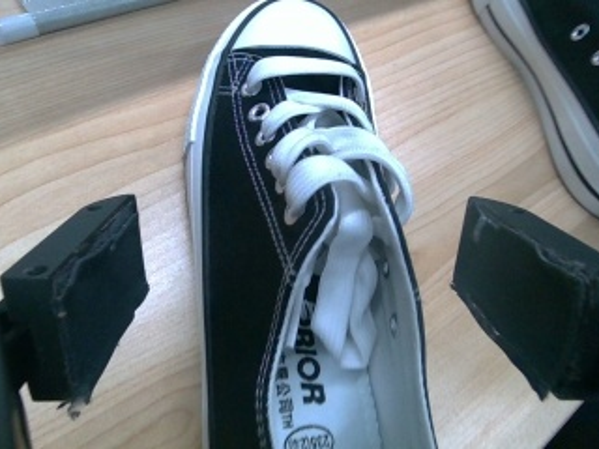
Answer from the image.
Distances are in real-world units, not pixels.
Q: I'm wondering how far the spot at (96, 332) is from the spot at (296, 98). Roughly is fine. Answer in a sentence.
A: They're about 12 cm apart.
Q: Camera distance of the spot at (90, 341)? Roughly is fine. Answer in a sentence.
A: I'd estimate 8 cm.
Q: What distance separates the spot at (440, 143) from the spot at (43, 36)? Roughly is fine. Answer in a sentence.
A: My estimate is 23 cm.
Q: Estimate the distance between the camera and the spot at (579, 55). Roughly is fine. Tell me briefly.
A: Looks like 25 cm.
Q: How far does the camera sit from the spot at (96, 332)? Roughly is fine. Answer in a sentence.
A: The depth is 8 cm.
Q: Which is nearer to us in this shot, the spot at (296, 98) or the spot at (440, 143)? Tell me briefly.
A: The spot at (296, 98), I think.
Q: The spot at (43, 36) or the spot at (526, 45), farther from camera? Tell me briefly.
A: Probably the spot at (526, 45).
